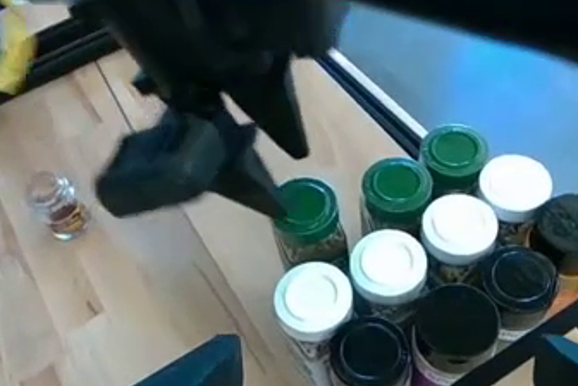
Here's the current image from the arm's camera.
Measured across, the white lid at column 315, row 286 comes to 4cm.
The real width of the green-lidded jar at column 394, row 180 is roughly 4cm.
The picture puts the white lid at column 315, row 286 at a depth of 32cm.
The distance from the green-lidded jar at column 394, row 180 to the white lid at column 315, row 286 is 9cm.
The scene depth at the green-lidded jar at column 394, row 180 is 35cm.
